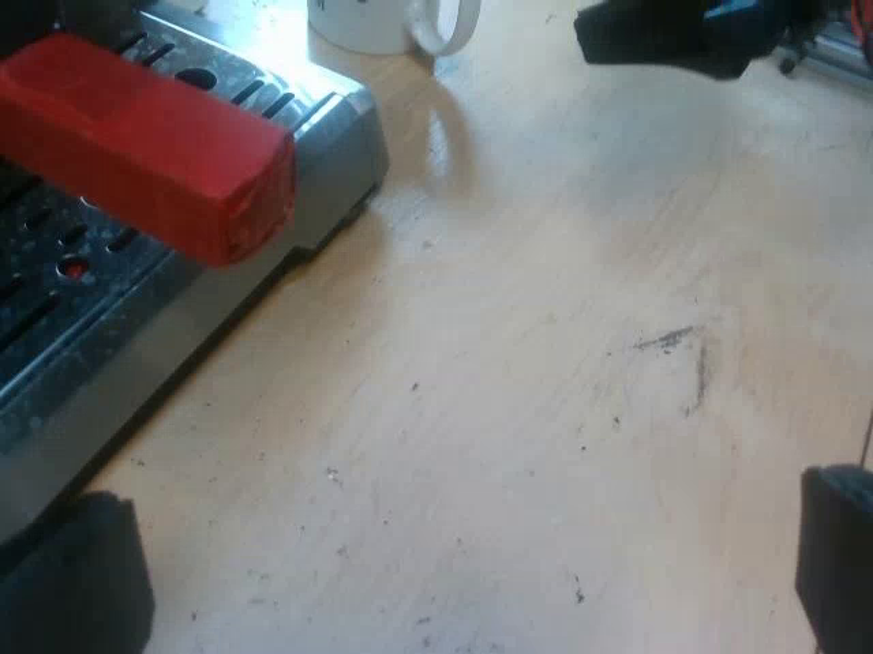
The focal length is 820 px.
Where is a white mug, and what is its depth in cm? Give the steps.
Pixel: (362, 26)
Edges: (314, 27), (474, 27)
Size in the image = 474 - 314 = 160 px
True size ≈ 9.7 cm
Distance = focal length · true size / size in the image = 820 · 9.7 / 160 = 49.7 cm
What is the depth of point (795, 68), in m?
0.535
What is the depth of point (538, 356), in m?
0.359
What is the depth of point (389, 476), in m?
0.313
